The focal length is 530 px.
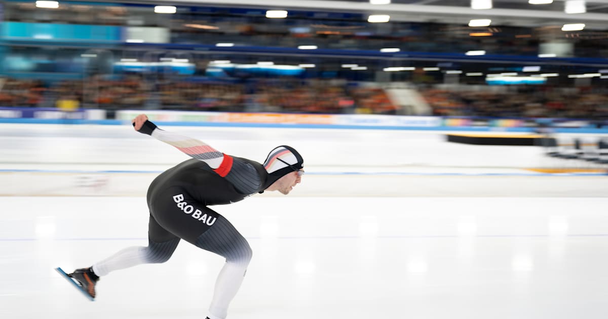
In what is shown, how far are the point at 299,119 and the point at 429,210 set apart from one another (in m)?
12.3

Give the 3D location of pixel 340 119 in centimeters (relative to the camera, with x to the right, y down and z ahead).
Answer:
(119, -133, 1734)

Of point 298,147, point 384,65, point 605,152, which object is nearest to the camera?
point 605,152

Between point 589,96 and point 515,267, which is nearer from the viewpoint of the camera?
point 515,267

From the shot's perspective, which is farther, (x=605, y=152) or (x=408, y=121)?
(x=408, y=121)

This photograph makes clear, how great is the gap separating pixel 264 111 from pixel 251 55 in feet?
12.7

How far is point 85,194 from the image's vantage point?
5.12m

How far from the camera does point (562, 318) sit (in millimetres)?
2307

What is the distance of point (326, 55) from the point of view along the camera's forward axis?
68.6ft

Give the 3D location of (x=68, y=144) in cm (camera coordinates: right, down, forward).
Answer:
(-410, -27, 917)

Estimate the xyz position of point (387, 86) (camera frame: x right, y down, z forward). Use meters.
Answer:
(3.34, -2.91, 20.97)

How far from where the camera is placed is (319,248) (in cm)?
351

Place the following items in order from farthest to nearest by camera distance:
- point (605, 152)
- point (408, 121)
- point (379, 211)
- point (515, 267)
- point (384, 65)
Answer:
point (384, 65), point (408, 121), point (605, 152), point (379, 211), point (515, 267)

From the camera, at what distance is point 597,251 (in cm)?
363

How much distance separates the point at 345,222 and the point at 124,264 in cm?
244

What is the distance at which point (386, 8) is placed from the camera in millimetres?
19078

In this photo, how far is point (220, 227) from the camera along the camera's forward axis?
203 cm

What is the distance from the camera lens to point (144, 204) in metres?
4.91

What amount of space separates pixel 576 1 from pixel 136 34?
1426 centimetres

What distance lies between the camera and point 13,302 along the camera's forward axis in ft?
7.72

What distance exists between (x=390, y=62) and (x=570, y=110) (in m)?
7.47

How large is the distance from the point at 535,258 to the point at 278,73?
17.5m

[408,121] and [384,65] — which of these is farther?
[384,65]
